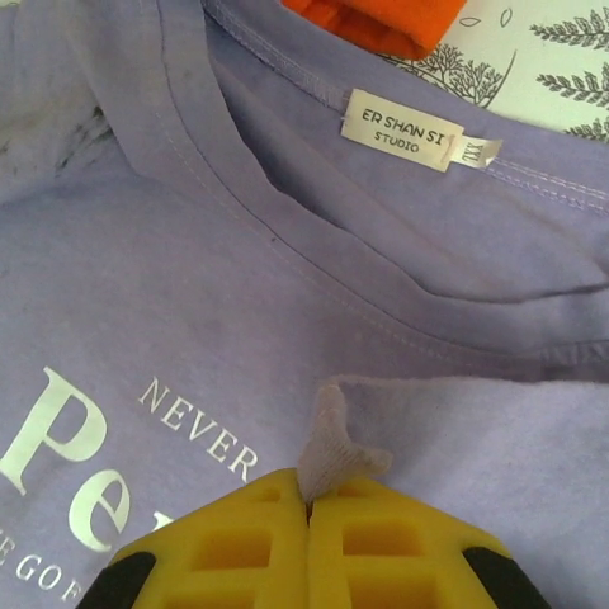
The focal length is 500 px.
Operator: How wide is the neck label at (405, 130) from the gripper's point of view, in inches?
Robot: 0.7 inches
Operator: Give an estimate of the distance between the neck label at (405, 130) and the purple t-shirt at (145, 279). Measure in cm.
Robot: 11.1 centimeters
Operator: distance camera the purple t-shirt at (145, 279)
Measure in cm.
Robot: 19.0 centimeters
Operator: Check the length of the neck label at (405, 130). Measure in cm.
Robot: 5.4 centimeters
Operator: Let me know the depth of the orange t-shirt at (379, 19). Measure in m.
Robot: 0.160 meters
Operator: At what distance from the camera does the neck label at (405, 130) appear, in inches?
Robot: 6.9 inches
